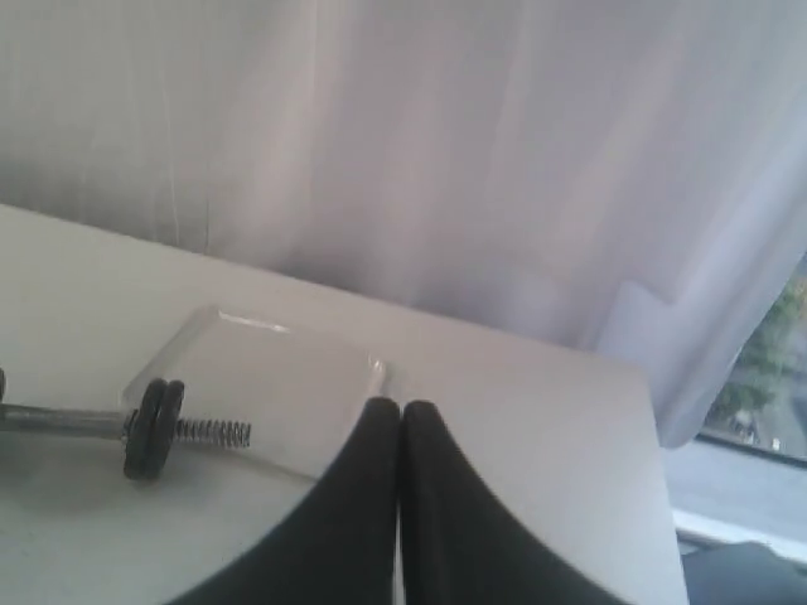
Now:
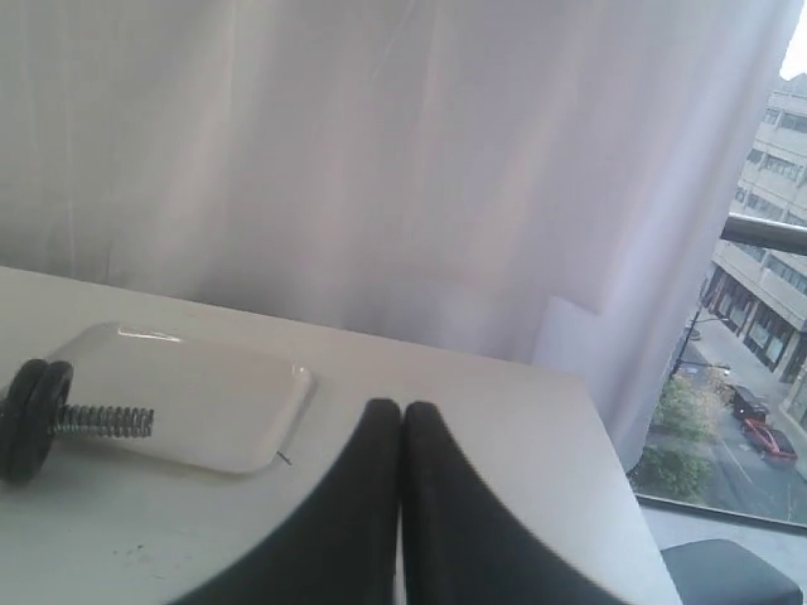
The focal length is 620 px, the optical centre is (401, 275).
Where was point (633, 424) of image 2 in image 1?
[695, 406]
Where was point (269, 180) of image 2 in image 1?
[348, 171]
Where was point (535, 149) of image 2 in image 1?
[616, 152]
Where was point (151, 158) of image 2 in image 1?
[239, 146]
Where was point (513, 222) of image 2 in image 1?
[588, 220]
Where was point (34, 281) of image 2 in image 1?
[144, 253]
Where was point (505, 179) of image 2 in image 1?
[582, 179]
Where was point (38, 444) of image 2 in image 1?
[162, 453]
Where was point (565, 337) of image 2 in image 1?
[633, 326]
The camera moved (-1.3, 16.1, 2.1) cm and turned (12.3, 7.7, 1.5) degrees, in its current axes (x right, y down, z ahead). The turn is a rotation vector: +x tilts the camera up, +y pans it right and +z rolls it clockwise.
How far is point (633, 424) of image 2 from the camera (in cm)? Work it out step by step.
Match in image 1: (695, 406)
Lens distortion: small
With the camera's turn undone = (695, 406) rotated by (-12.3, -7.7, -1.5) degrees = (619, 535)
Parallax in y = 535 - 424 = 111 px
Pixels from centre = 535 - 275 = 260 px
Depth = (focal length * move down - pixels from centre * move ahead) / parallax = (620 * 16.1 - 260 * 2.1) / 111 = (9982 - 546) / 111 = 9436 / 111 = 85.0 cm
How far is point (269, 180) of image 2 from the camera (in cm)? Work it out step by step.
Match in image 1: (348, 171)
Lens distortion: small
With the camera's turn undone = (348, 171) rotated by (-12.3, -7.7, -1.5) degrees = (262, 307)
Parallax in y = 307 - 180 = 127 px
Pixels from centre = 307 - 275 = 32 px
Depth = (focal length * move down - pixels from centre * move ahead) / parallax = (620 * 16.1 - 32 * 2.1) / 127 = (9982 - 67.2) / 127 = 9914.8 / 127 = 78.1 cm
